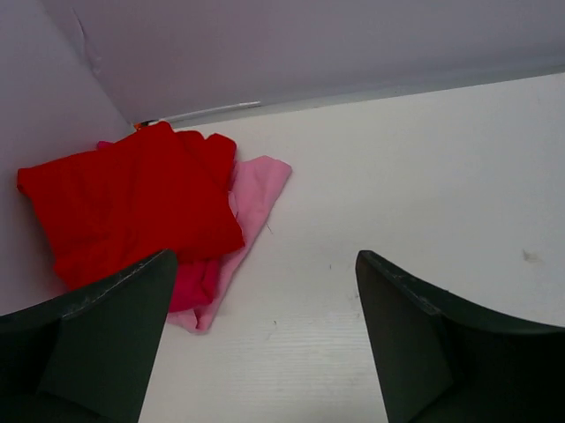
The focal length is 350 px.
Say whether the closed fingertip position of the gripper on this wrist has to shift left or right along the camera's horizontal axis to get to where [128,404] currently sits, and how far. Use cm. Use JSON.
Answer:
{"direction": "left", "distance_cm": 4.1}

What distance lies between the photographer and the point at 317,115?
1.668 feet

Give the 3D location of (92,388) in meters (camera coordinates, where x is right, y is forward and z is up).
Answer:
(-0.046, 0.084, -0.042)

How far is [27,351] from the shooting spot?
62 millimetres

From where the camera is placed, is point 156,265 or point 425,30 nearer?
point 156,265

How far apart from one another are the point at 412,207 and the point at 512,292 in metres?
0.137

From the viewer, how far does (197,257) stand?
14.61 inches

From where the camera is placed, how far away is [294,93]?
522 mm

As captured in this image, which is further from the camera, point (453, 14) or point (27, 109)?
point (453, 14)

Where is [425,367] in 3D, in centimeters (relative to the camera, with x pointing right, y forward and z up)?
(3.5, 8.3, -3.6)

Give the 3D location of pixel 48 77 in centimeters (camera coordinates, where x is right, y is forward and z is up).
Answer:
(-26.0, 38.5, 15.7)

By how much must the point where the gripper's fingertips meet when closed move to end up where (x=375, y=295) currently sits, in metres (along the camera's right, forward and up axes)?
(0.040, -0.026, -0.011)

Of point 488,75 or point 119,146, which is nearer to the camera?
point 119,146

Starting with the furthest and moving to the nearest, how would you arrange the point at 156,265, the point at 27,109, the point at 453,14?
1. the point at 453,14
2. the point at 27,109
3. the point at 156,265

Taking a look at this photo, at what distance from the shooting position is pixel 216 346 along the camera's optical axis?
1.257 ft

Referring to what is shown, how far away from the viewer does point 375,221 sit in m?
0.418

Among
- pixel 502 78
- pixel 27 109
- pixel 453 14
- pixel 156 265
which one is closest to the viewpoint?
pixel 156 265

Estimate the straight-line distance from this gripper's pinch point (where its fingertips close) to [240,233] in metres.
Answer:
0.248

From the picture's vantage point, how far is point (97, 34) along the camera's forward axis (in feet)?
1.365

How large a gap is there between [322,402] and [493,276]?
0.736 ft

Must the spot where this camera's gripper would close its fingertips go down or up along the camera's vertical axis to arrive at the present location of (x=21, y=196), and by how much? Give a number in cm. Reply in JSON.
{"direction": "up", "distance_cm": 3.8}

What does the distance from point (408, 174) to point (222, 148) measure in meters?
0.243

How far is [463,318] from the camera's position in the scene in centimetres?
7.4

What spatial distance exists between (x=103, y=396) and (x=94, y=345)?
0.016 m

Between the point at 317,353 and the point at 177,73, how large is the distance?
404 mm

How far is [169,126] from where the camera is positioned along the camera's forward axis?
1.356 ft

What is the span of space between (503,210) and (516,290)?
0.311 ft
